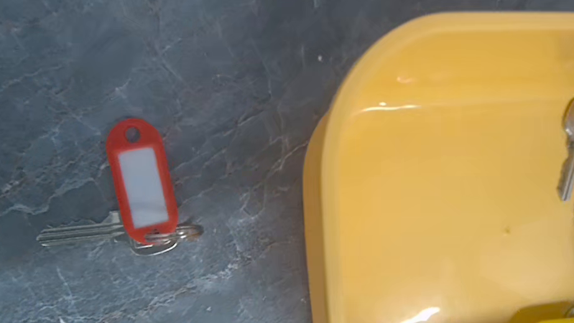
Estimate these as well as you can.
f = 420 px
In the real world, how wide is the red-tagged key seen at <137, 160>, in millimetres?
I'd put it at 22 millimetres.
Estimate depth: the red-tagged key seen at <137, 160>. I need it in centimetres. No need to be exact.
About 17 centimetres.
